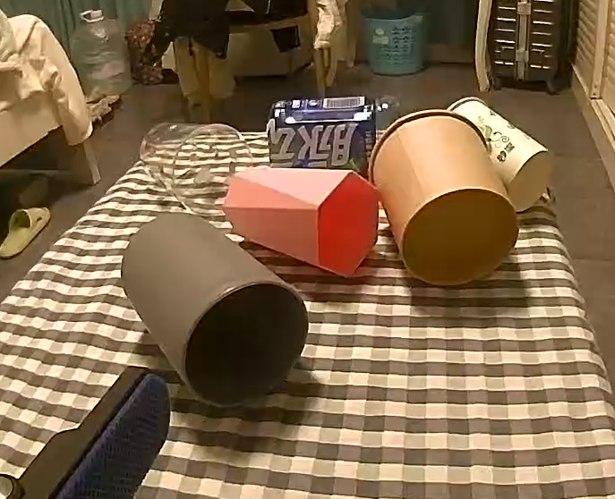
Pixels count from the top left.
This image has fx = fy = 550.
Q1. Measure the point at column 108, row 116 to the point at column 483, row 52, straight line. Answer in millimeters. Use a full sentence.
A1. The Euclidean distance from the point at column 108, row 116 to the point at column 483, row 52 measures 1718 mm.

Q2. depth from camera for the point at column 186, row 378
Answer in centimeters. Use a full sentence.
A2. The depth of the point at column 186, row 378 is 24.8 cm.

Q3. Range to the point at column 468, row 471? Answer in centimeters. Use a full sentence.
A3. The z-distance from the camera to the point at column 468, row 471 is 22.5 cm.

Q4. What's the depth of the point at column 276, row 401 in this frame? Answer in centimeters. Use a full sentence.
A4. From the viewpoint of this photo, the point at column 276, row 401 is 27.7 cm away.

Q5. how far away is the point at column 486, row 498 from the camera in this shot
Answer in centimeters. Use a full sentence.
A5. The point at column 486, row 498 appears at a camera distance of 21.1 cm.

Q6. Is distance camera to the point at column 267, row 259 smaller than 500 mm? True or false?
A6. True

